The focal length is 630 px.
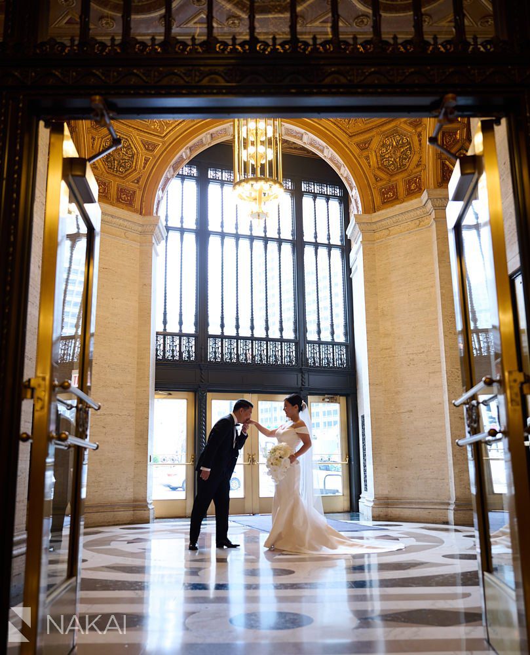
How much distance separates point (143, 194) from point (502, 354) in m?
10.1

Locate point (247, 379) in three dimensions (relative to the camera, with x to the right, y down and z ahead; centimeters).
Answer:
(-40, 122, 1465)

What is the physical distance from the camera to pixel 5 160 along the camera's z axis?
2.86 m

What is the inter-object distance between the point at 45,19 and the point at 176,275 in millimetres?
11755

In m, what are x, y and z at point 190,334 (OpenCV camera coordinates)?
(-1.72, 0.16, 14.55)

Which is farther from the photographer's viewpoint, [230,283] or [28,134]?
[230,283]

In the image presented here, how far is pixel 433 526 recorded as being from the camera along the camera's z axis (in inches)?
392

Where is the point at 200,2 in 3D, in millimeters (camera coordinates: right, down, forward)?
(-445, -2230, 4305)

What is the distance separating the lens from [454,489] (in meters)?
10.3

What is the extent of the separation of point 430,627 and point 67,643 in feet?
6.41

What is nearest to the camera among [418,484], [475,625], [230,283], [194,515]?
[475,625]

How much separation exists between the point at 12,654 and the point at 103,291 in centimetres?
856

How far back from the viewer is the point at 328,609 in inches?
158

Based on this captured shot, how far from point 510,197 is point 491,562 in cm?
241

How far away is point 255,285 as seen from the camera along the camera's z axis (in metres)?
15.6

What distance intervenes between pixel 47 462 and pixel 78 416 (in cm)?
46

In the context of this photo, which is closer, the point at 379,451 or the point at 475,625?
the point at 475,625

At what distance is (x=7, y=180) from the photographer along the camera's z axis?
112 inches

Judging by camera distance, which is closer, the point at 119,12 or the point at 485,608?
the point at 485,608

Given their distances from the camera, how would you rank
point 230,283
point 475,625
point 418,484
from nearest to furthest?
point 475,625 → point 418,484 → point 230,283

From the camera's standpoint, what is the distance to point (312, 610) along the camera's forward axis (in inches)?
158

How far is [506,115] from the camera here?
301 cm

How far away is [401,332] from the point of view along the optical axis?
38.1 feet
